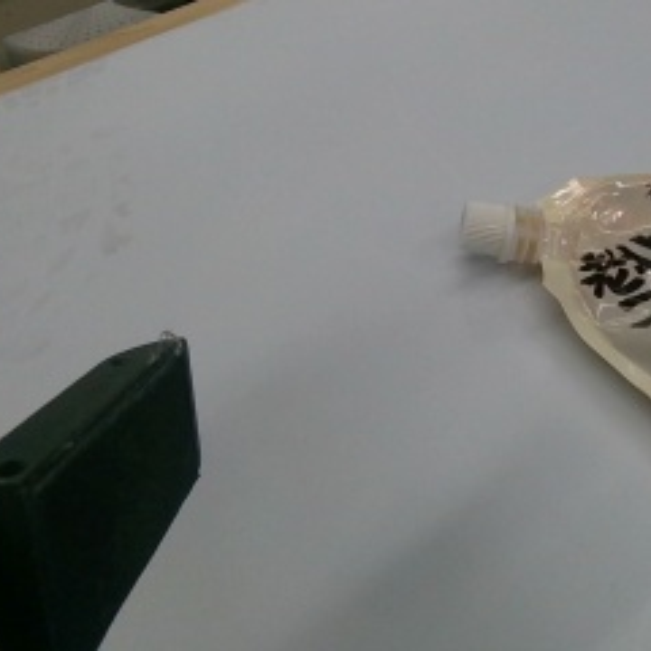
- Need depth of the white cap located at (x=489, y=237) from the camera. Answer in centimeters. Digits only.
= 19.7
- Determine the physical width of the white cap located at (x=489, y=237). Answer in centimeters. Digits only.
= 1.8
